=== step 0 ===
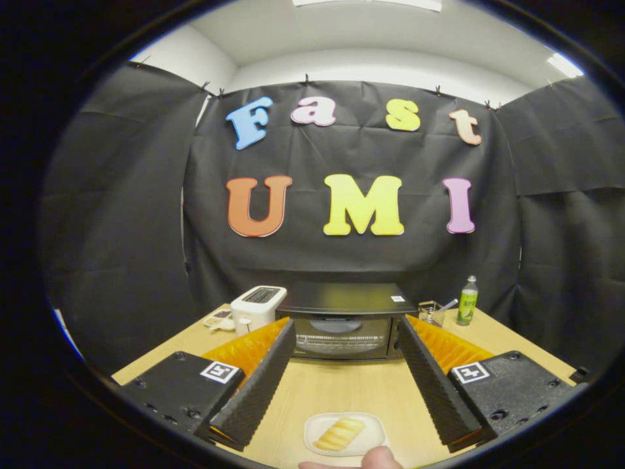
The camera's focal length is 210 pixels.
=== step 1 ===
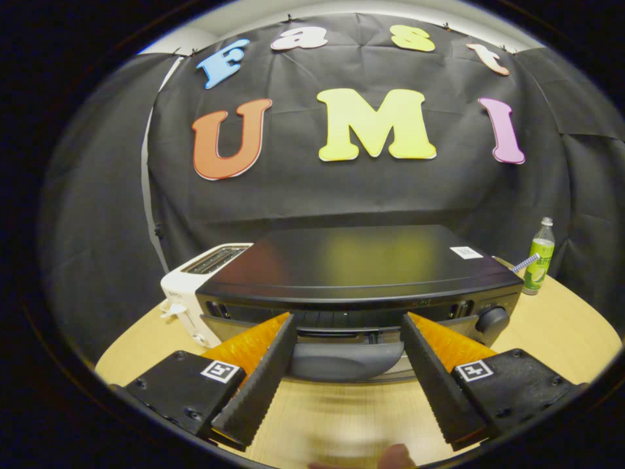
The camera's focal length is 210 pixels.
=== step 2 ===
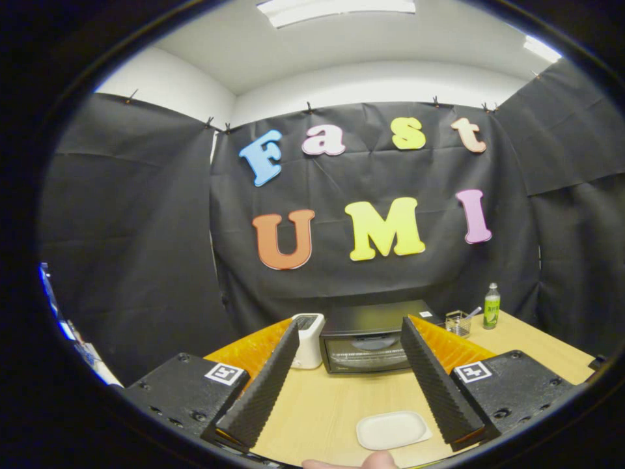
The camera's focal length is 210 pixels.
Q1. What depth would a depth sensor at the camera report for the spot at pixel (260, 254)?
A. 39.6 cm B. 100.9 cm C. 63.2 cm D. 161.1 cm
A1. B

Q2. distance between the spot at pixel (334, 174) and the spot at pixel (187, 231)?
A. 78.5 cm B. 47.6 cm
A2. A

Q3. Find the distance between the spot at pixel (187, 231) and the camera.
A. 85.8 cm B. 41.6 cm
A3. A

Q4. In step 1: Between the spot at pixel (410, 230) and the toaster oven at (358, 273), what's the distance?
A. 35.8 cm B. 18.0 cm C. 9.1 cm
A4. B

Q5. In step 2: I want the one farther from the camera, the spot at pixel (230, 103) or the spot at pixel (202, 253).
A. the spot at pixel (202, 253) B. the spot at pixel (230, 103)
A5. B

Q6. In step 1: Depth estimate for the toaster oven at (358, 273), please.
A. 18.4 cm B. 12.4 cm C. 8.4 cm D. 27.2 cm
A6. A

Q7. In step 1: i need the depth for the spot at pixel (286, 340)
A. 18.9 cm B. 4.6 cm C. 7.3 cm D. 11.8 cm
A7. D

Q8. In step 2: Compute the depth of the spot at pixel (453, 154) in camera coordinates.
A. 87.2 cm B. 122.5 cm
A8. A

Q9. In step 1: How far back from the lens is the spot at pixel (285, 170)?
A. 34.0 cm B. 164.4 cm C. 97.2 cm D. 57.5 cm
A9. D

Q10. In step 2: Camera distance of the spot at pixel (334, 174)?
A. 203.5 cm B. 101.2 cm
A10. B

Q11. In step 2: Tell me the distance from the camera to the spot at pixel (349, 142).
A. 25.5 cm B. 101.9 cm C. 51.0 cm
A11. B

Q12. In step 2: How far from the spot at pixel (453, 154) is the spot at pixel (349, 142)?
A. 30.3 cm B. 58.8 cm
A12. B

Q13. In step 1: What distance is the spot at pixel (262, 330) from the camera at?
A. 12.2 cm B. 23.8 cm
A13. A

